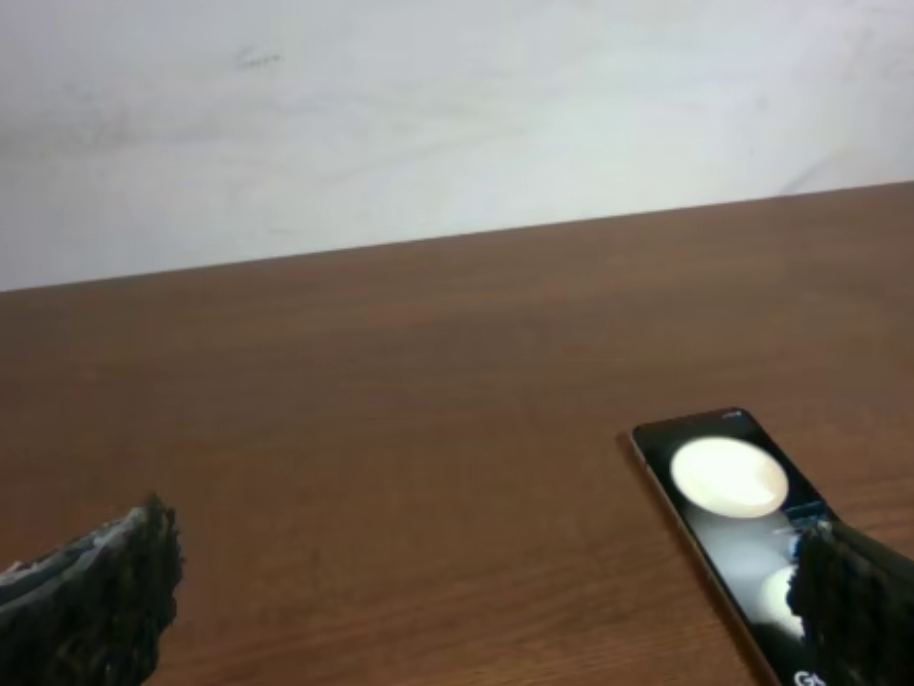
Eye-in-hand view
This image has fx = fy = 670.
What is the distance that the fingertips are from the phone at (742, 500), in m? 0.260 m
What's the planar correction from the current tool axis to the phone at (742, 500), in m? 0.117 m right, 0.148 m down
